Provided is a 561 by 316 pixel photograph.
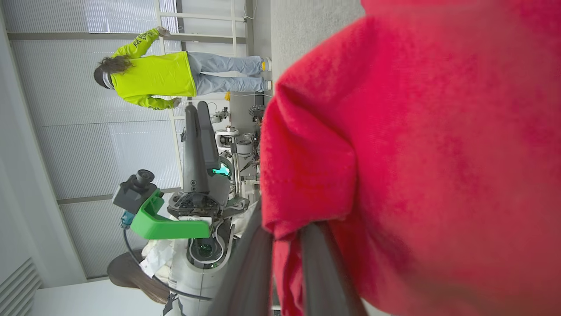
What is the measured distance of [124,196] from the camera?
24.8 centimetres

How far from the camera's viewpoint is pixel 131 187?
9.93 inches

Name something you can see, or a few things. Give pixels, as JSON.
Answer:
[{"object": "garment", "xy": [416, 154]}]

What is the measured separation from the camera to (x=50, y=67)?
2268mm

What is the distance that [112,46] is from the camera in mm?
2402
